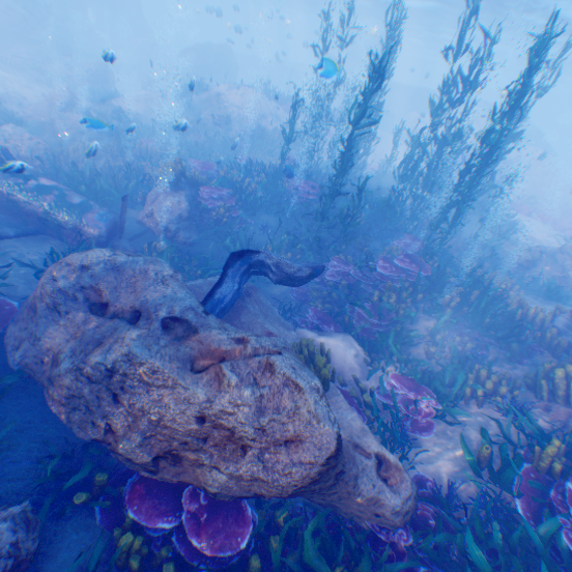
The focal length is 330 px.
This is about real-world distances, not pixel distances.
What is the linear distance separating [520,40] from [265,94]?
3075cm

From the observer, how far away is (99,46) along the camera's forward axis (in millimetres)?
34956

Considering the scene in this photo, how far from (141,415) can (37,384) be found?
10.1ft

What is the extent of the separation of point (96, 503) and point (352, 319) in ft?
22.9

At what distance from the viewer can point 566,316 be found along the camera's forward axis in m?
9.90

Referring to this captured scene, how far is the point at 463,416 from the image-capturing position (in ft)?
22.9

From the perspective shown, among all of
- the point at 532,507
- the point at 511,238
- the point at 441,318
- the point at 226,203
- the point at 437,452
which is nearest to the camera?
the point at 532,507

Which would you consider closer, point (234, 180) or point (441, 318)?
point (441, 318)

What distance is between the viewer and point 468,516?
17.9ft

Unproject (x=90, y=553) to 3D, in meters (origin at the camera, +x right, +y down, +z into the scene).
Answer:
(-2.53, 3.46, 4.23)

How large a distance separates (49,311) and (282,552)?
516cm

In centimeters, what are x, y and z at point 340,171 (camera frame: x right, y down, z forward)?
(163, -349, 1013)

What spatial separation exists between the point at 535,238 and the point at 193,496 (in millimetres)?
21660

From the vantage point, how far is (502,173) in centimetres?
2541

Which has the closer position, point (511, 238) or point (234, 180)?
point (234, 180)

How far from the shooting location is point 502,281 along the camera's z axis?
12.1 m

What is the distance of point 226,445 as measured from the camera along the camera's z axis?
405 cm

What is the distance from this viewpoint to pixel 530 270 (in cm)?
1518

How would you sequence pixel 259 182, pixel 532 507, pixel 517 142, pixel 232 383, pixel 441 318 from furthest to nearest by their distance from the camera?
pixel 517 142, pixel 259 182, pixel 441 318, pixel 532 507, pixel 232 383

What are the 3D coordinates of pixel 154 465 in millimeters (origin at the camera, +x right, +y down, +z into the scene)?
(-1700, 2317, 4246)

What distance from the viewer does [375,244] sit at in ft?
44.7

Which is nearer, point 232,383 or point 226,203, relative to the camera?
point 232,383

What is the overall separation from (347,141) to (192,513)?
9442 mm
